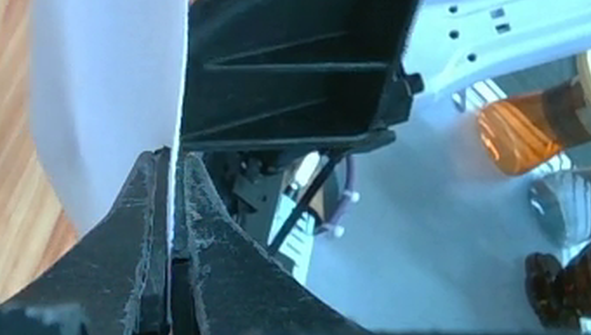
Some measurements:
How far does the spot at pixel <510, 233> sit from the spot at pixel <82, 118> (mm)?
Approximately 763 mm.

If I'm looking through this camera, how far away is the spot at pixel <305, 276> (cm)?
Approximately 59.6 cm.

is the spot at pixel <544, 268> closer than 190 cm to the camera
Yes.

